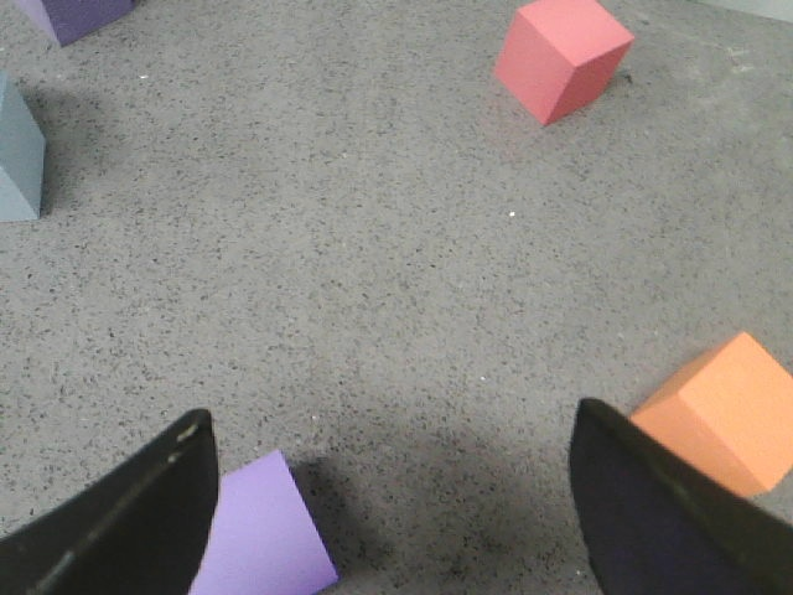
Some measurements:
After releasing the orange cube at [722, 414], which way in the camera image should the wrist move to get to the red cube at [565, 46], right or left?
left
Turn the photo upside down with a half-turn. Is the pale blue block at [22, 141] then to the left or right of the red cube at [565, 46]?
right
Quick one, camera's view: which side of the orange cube at [722, 414] is farther from the gripper, left or right?
right
In the unaltered camera image, is the pale blue block at [22, 141] to the right or left of the gripper?
left
